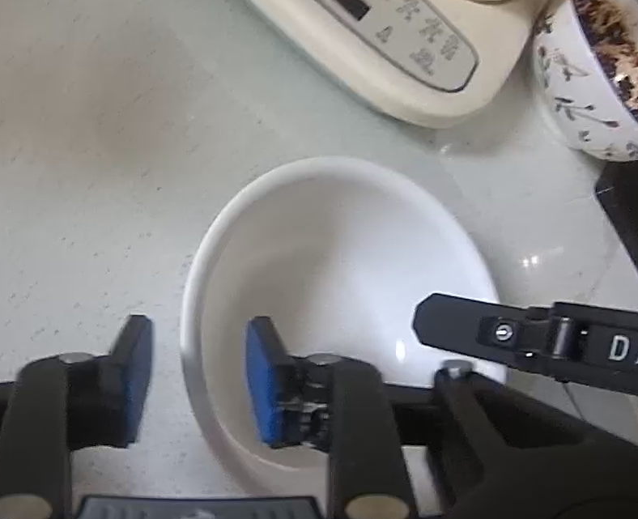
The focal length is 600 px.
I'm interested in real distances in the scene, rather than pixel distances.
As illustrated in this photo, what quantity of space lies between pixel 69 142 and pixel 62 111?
0.041 feet

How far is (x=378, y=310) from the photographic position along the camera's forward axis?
0.234 m

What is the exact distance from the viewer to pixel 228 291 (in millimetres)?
199

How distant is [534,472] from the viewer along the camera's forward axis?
72mm

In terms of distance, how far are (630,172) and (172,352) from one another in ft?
1.049

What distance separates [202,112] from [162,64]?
0.025 metres

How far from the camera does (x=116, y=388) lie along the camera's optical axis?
0.331 ft

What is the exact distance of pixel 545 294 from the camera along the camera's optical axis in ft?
0.996

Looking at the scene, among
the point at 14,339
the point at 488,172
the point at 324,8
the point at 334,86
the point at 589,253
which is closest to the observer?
the point at 14,339

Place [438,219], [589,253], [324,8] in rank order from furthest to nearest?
[589,253], [324,8], [438,219]

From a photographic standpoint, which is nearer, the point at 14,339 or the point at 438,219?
the point at 14,339

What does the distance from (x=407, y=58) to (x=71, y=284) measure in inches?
6.36

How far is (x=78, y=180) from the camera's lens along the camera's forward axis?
198 millimetres

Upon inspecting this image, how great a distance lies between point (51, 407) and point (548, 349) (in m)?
0.124

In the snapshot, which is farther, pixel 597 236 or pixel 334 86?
pixel 597 236

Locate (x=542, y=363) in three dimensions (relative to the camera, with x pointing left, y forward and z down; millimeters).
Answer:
(-62, 158, 29)

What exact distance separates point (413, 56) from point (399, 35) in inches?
0.43

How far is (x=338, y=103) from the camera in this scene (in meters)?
0.265

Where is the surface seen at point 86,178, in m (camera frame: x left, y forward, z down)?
(0.081, 0.200, -0.028)

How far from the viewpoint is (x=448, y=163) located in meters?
0.290

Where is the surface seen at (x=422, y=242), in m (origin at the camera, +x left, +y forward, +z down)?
(-0.037, 0.213, -0.006)

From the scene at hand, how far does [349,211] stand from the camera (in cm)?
20.9
